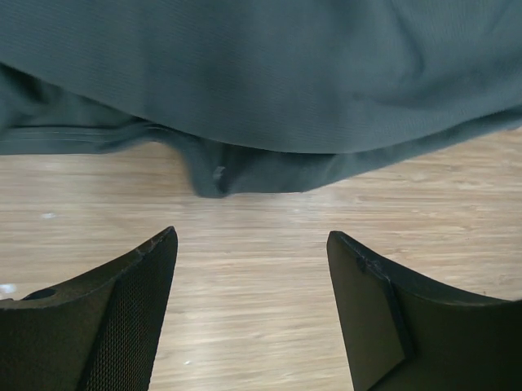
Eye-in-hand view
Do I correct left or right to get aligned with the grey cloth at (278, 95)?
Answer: right
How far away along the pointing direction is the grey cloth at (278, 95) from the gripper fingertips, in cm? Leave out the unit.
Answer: 6
